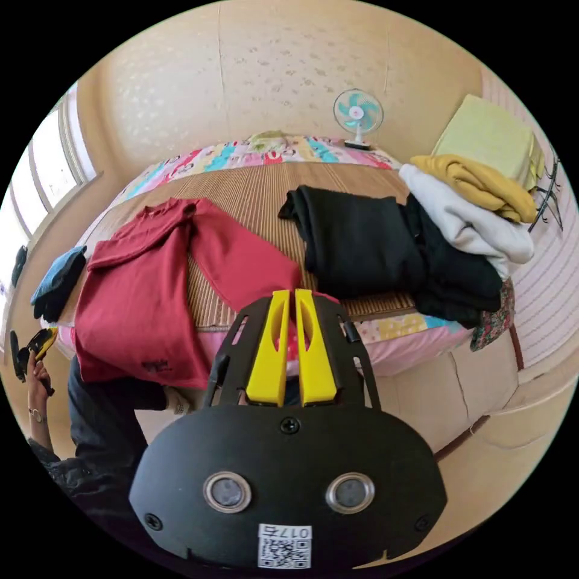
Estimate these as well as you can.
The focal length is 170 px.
Tell me how far into the scene point 208,154 sits, measured from the camera. Give it in inches.
40.1
Depth of point 265,189 minus depth of point 365,215 (inches)?
8.9
For this photo, is point 363,174 or point 256,229 closer to the camera?
point 256,229
How do point 394,400 and point 278,186 compare, which is closer to the camera?
point 278,186
So how far is point 256,229 from point 265,189 (inches)?
11.3
Find the real distance, not the image one, between point 394,400 and point 278,186. Give it in inches.
53.7
